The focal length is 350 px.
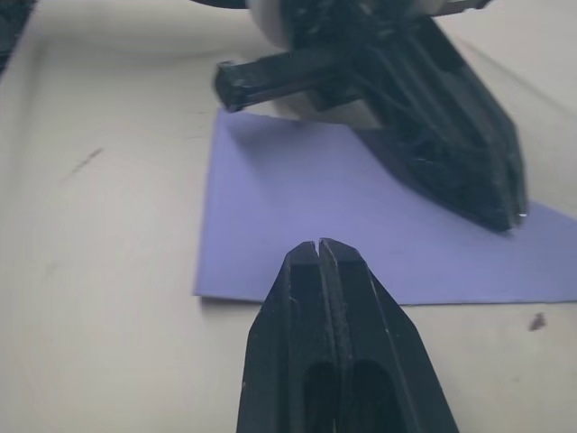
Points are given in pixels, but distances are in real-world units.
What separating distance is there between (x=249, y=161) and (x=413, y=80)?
0.061 meters

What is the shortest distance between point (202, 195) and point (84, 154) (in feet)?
0.161

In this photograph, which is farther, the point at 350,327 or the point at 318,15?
the point at 318,15

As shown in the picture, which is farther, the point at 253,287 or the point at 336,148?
the point at 336,148

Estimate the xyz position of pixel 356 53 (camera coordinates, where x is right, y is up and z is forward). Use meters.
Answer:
(0.023, 0.054, 0.119)

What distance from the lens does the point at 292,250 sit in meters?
0.085

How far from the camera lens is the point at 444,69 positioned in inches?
4.37

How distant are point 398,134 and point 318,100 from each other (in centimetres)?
3.7

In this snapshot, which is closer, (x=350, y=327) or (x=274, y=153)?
(x=350, y=327)

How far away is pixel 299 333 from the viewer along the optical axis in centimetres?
6.2

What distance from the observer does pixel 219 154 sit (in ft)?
0.424

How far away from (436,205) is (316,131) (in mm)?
54

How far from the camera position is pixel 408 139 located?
118 mm

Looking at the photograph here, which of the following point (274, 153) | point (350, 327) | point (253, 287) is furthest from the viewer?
point (274, 153)

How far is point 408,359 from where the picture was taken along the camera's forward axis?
60 millimetres

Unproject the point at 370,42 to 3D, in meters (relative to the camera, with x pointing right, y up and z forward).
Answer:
(0.026, 0.055, 0.113)

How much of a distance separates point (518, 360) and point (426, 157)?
6.7 centimetres

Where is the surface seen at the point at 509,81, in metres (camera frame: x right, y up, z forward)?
(0.128, 0.076, 0.203)

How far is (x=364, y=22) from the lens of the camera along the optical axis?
0.363 feet

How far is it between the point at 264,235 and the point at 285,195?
0.061 ft

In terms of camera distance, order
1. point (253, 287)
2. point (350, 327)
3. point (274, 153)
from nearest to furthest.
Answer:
point (350, 327)
point (253, 287)
point (274, 153)

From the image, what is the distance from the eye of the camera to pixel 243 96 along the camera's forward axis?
0.353 feet

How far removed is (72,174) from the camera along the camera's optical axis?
119 mm
